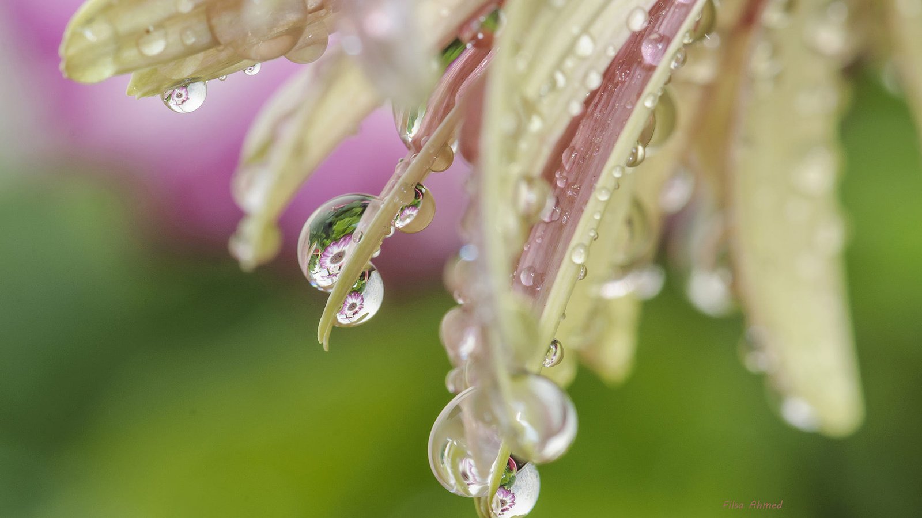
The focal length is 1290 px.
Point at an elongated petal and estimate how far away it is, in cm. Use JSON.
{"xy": [408, 175], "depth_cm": 4.7}
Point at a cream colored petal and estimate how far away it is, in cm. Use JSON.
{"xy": [295, 148], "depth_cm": 4.9}
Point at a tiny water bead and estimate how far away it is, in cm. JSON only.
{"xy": [459, 448], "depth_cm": 4.5}
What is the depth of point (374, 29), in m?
0.04
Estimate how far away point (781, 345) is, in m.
0.06
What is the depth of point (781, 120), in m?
0.06
